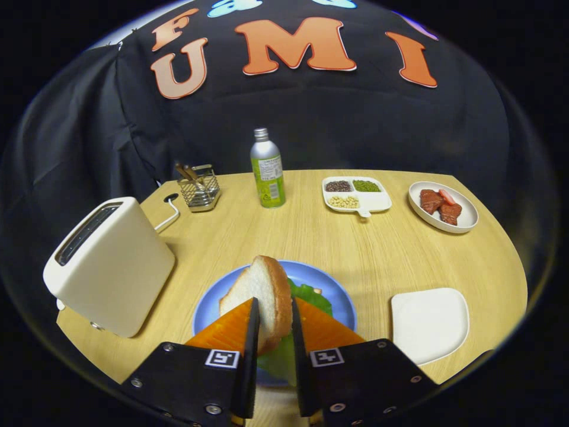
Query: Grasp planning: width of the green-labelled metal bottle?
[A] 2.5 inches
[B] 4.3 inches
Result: A
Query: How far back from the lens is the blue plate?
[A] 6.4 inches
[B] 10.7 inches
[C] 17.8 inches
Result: B
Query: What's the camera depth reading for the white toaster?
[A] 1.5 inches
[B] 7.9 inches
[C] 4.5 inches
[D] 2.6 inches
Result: B
